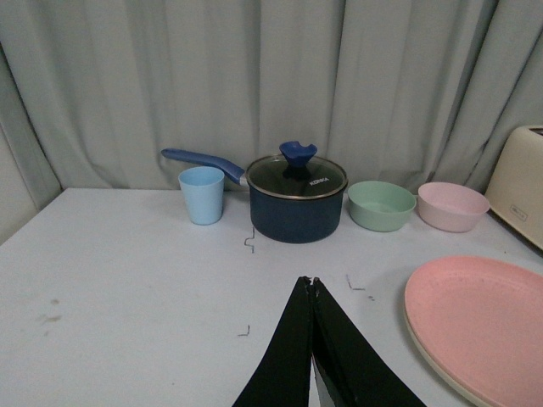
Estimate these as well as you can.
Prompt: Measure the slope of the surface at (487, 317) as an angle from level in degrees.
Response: Approximately 1°

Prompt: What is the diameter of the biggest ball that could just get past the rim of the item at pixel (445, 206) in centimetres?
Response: Approximately 11.2 centimetres

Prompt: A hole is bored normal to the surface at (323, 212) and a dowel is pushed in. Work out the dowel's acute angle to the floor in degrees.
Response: Approximately 5°

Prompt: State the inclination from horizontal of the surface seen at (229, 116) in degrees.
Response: Approximately 86°

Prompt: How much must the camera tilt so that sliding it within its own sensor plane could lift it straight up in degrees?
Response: Approximately 30°

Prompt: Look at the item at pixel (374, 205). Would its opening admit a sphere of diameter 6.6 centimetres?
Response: Yes

